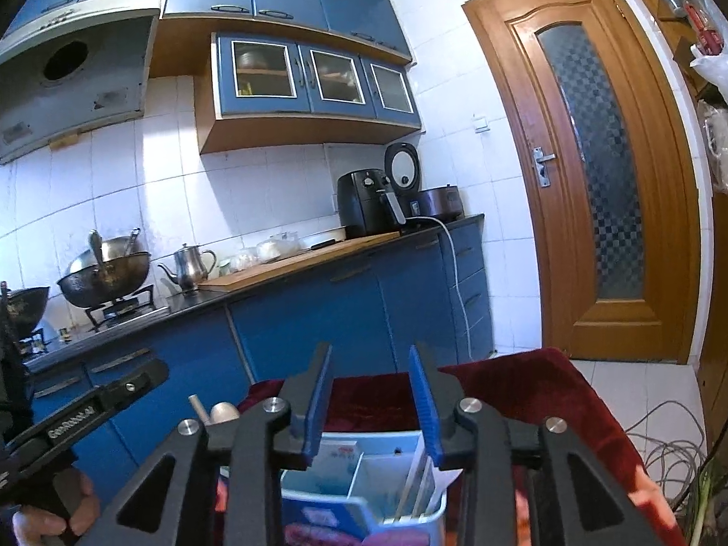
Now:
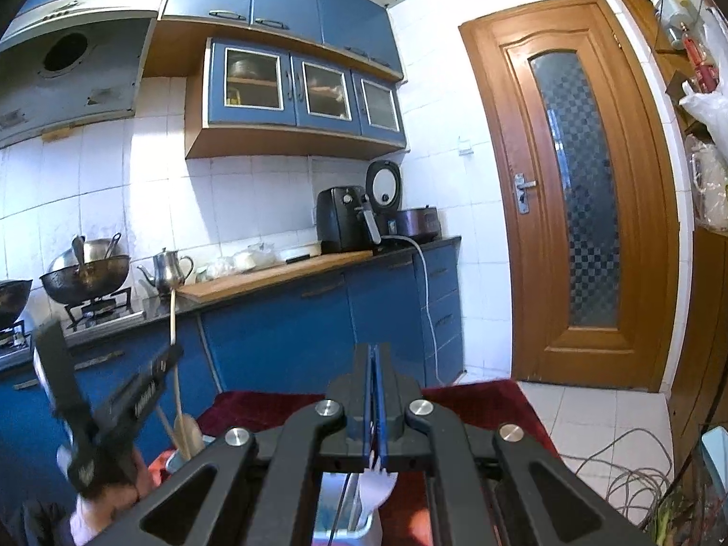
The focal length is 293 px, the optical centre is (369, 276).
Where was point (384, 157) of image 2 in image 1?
[401, 139]
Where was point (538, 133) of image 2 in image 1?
[552, 107]
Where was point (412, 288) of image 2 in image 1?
[440, 267]
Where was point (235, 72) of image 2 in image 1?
[244, 64]
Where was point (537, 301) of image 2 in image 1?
[564, 276]
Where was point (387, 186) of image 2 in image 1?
[405, 168]
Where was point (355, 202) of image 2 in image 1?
[376, 184]
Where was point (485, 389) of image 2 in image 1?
[533, 358]
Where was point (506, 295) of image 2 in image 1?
[532, 271]
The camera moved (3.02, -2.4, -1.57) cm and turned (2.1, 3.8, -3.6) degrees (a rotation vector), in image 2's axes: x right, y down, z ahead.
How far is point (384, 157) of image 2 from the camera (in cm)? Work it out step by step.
Match in image 1: (401, 139)
Lens distortion: too large to triangulate
Estimated depth ≈ 163.3 cm
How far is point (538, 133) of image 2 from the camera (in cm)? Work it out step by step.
Match in image 1: (552, 107)
Lens distortion: too large to triangulate
Estimated depth ≈ 102.3 cm
